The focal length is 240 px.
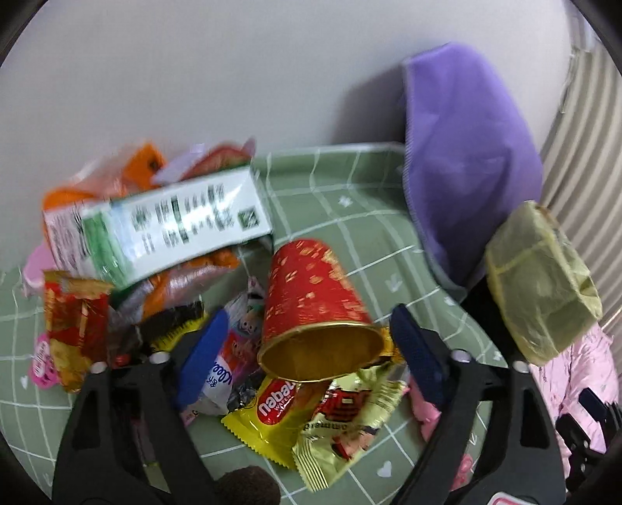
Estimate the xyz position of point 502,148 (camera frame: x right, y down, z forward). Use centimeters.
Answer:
(27.3, -14.1, 22.9)

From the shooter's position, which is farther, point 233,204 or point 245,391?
point 233,204

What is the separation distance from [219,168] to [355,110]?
0.571 ft

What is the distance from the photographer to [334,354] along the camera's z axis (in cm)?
14.1

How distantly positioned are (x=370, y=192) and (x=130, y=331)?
261mm

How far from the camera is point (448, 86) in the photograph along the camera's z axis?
19.5 cm

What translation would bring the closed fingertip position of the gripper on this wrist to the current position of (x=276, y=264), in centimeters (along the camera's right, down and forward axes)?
(-2.1, -2.5, 3.1)

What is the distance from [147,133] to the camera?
0.151 m

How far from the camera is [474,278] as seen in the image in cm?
32.4

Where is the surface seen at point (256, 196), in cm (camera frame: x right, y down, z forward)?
(-3.9, -4.0, 17.6)

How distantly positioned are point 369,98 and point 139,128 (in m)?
0.239

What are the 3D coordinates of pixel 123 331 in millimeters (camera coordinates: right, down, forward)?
(-111, 49, 106)

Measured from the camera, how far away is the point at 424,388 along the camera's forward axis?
6.9 centimetres

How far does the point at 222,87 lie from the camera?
158mm

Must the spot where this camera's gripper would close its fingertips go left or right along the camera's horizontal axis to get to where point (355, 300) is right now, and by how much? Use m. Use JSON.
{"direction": "right", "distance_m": 0.026}

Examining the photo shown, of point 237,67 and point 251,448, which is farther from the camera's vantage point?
point 237,67

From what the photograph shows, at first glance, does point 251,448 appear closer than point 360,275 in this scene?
Yes

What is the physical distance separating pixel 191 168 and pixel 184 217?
3.5cm

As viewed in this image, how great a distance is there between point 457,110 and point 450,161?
0.069 metres

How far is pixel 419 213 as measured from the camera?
0.265m

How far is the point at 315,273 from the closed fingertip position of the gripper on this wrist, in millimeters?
23

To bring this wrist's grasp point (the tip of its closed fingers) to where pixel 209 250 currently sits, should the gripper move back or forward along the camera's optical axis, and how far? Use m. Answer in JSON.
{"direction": "forward", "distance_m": 0.023}

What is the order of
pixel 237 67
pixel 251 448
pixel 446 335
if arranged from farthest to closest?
1. pixel 446 335
2. pixel 237 67
3. pixel 251 448

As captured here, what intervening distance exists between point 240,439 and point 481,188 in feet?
1.274

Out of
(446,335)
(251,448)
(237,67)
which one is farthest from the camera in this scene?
(446,335)

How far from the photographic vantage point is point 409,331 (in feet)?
0.293

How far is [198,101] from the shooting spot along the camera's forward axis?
6.15 inches
